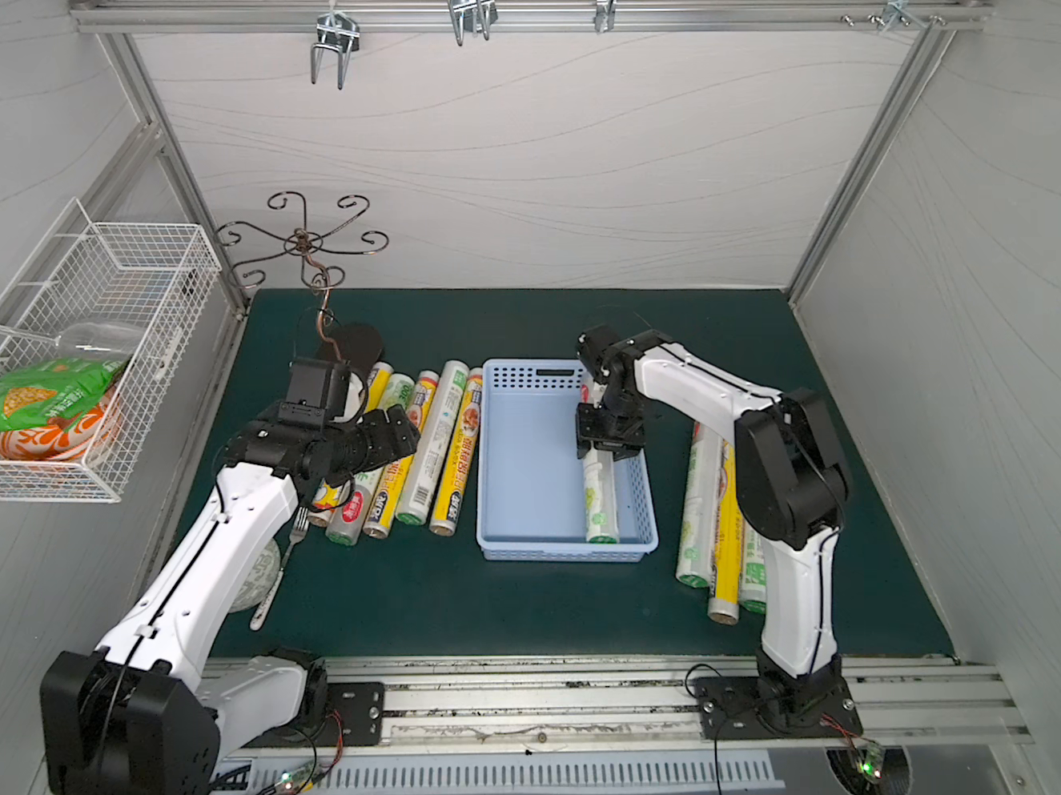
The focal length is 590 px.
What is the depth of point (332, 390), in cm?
63.3
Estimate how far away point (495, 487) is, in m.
0.94
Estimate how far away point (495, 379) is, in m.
1.04
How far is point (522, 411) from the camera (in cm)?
105.0
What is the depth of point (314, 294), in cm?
93.0
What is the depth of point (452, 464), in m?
0.94
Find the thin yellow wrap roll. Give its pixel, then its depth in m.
(449, 500), 0.902 m
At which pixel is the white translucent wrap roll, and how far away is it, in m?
(413, 511), 0.888 m
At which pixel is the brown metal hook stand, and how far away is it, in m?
(306, 246), 0.862 m
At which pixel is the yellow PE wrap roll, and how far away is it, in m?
(394, 482), 0.921 m
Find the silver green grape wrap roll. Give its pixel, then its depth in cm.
(351, 523), 87.7 cm
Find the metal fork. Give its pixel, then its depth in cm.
(302, 519), 91.0 cm
